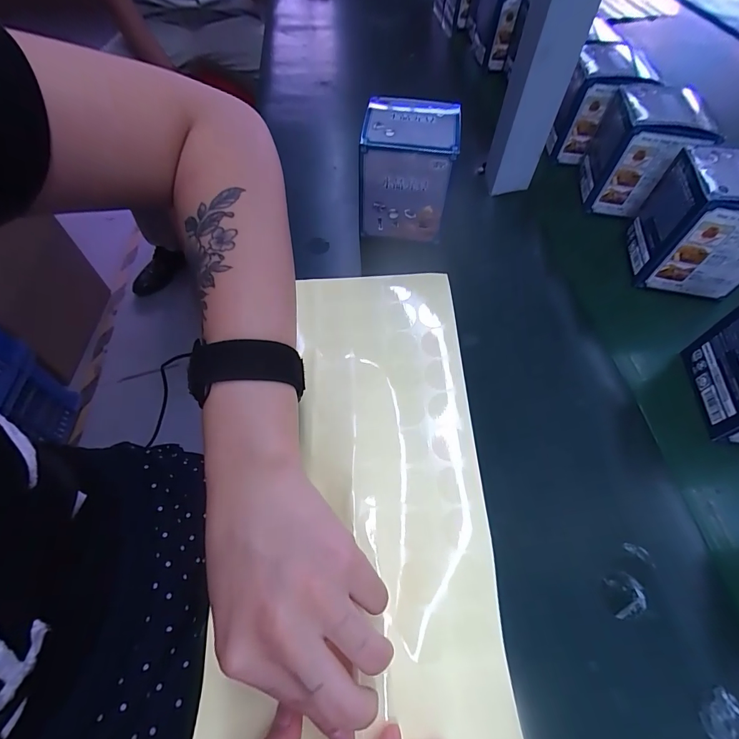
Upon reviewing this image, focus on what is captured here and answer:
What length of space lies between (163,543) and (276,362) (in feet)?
0.79

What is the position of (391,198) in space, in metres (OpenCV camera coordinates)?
(0.019, -0.154, 0.355)

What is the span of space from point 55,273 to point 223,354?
4.218ft

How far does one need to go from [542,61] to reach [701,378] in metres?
0.29

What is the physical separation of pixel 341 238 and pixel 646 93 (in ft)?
1.08

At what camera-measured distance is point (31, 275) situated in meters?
1.14

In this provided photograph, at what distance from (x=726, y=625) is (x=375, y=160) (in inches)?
17.49

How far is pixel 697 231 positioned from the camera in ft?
1.04

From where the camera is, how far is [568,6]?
0.993 ft

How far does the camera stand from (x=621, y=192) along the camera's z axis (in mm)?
405

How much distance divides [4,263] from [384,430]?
4.441 feet

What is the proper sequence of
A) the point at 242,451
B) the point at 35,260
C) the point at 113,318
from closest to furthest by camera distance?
the point at 242,451
the point at 35,260
the point at 113,318

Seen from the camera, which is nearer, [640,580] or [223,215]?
[223,215]

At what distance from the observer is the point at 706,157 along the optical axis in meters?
0.32

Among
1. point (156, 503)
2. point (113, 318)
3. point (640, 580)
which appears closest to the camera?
point (640, 580)

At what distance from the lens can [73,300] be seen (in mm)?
1208

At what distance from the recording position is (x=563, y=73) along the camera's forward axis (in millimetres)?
343

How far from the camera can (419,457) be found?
0.27 meters

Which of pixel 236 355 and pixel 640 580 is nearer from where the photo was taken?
pixel 236 355

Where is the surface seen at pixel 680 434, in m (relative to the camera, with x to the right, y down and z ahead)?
(0.279, 0.059, 0.353)

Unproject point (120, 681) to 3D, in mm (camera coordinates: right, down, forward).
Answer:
(-186, 233, 294)

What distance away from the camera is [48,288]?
3.835 ft

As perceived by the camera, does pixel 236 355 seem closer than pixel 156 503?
Yes
